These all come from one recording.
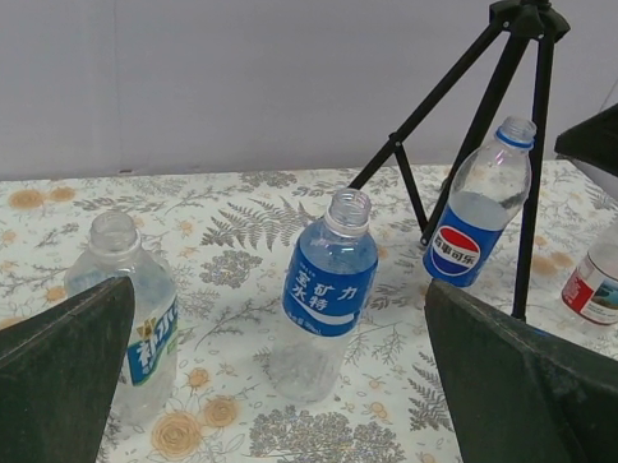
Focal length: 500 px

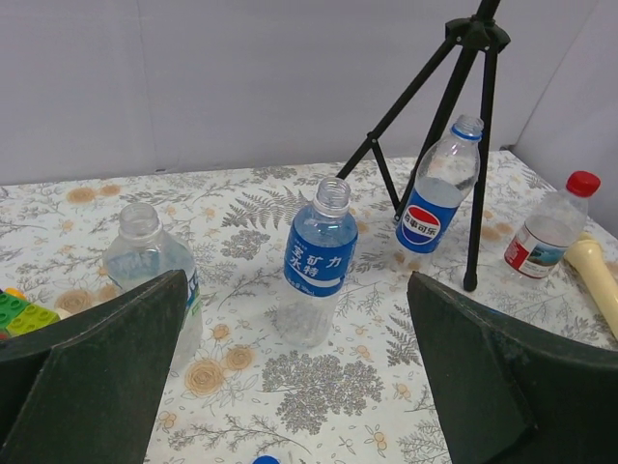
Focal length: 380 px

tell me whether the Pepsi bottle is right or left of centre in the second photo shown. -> Right.
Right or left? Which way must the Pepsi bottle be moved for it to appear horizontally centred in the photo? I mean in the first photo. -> Left.
